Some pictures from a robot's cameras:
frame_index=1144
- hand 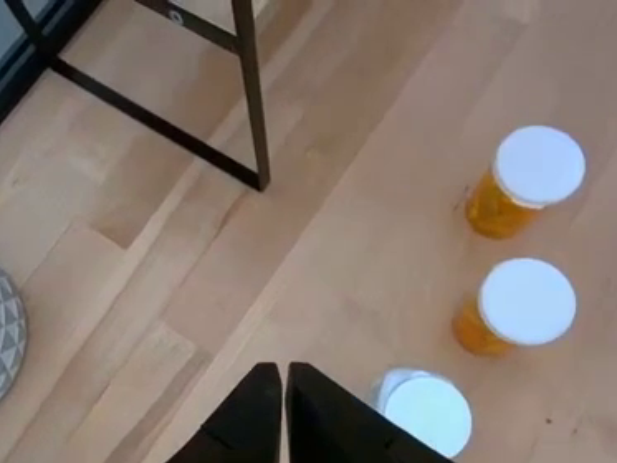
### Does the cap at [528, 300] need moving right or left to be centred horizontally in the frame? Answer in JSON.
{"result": "left"}

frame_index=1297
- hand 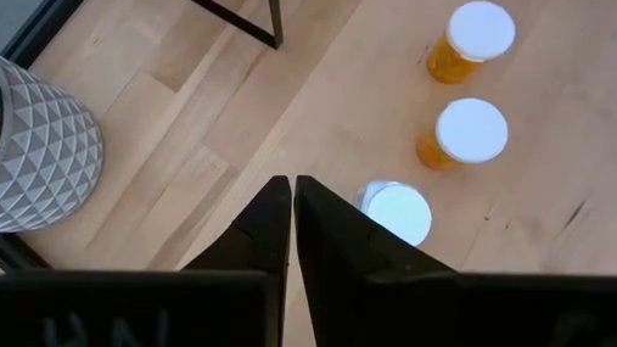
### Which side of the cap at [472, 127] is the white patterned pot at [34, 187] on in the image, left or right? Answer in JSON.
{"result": "left"}

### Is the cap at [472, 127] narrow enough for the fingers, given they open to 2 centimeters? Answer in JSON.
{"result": false}

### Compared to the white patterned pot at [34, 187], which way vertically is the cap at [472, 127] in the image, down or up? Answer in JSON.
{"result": "up"}

